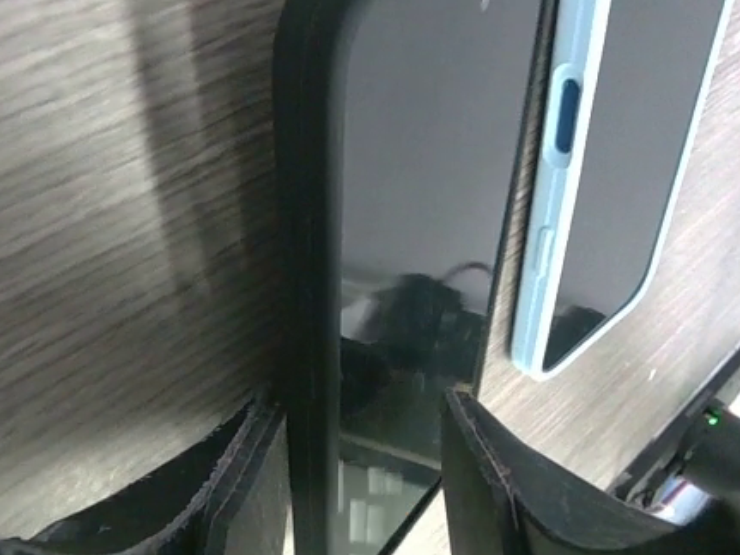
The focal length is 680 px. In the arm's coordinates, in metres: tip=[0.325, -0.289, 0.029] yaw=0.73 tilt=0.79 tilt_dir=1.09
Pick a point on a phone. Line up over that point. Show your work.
Phone: pixel (409, 38)
Where the gripper would land: (364, 399)
Offset right in the picture: about 0.007 m
Offset up in the picture: about 0.075 m
Picture right, in the arm's axes = (cos(yaw), sin(yaw)) = (cos(0.73), sin(0.73)) = (0.745, 0.667)
Picture up, in the arm's axes = (-sin(yaw), cos(yaw)) = (-0.667, 0.745)
Move = offset right * picture right + offset up * picture up = 0.007 * (0.745, 0.667) + 0.075 * (-0.667, 0.745) = (-0.045, 0.061) m
Goal = tip + move = (0.325, -0.289) + (-0.045, 0.061) = (0.280, -0.228) m
Distance to move = sqrt((-0.045)^2 + 0.061^2) = 0.076 m
Lined up already (within 0.02 m)? 0.076 >= 0.02, so no
